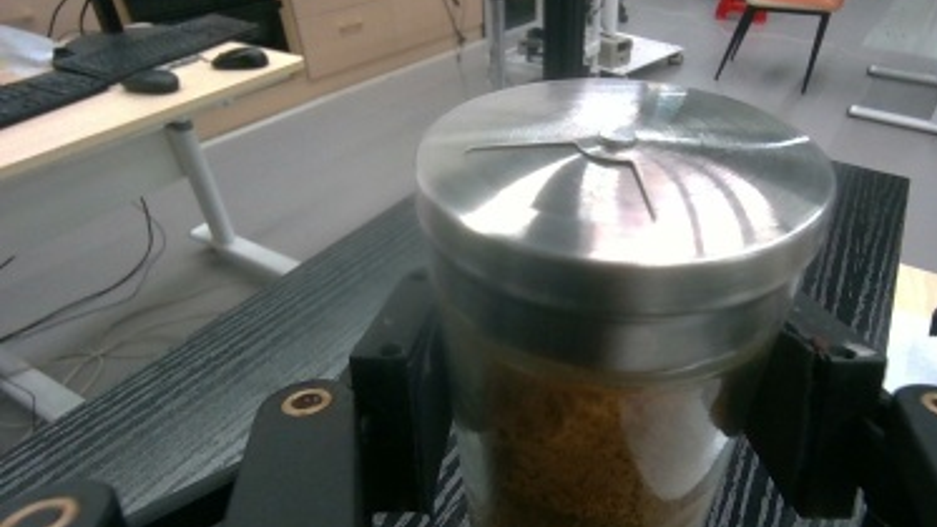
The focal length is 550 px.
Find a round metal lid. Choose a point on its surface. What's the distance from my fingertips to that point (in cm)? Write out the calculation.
Where the fingertips would meet: at (579, 300), depth ≈ 11.4 cm
Round metal lid: at (626, 196), depth ≈ 6.1 cm
Forward = object depth − fingertip depth = 6.1 − 11.4 = -5.3 cm
Right of the fingertips ≈ 0.1 cm
Down from the fingertips ≈ -1.5 cm
Distance = √(forward² + right² + down²) = √((-5.3)² + 0.1² + (-1.5)²) = 5.5 cm
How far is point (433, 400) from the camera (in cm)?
7.8
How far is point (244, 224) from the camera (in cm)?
179.9
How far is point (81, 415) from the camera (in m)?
0.16
